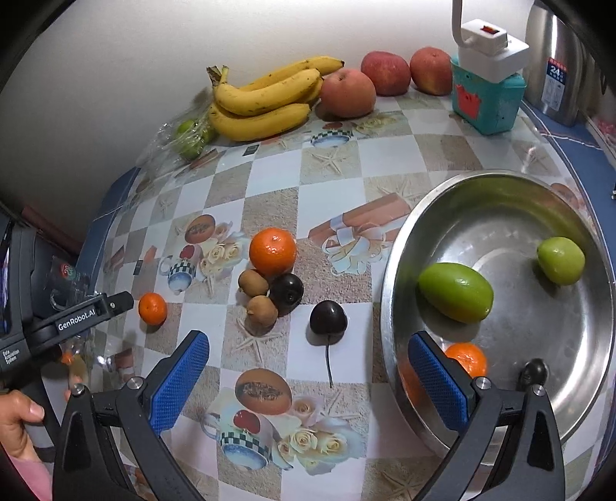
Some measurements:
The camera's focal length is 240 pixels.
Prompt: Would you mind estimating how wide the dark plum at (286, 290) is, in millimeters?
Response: 28 millimeters

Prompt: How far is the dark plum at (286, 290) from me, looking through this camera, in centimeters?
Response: 18.1 centimeters

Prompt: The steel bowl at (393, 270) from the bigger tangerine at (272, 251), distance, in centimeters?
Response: 9.3 centimeters

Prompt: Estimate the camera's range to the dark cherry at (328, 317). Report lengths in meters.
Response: 0.162 meters

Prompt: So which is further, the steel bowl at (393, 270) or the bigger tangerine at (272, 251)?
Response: the bigger tangerine

